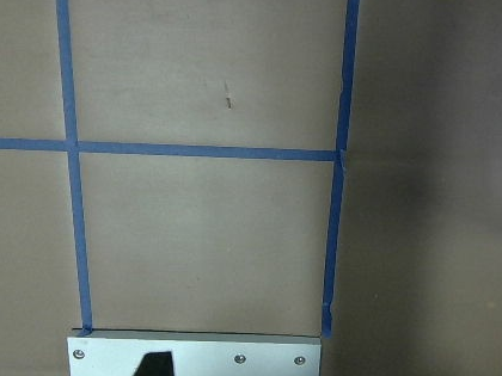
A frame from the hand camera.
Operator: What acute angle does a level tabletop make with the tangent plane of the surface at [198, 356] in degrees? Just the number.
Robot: 1
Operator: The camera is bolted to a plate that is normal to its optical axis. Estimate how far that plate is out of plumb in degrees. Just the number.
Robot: 72
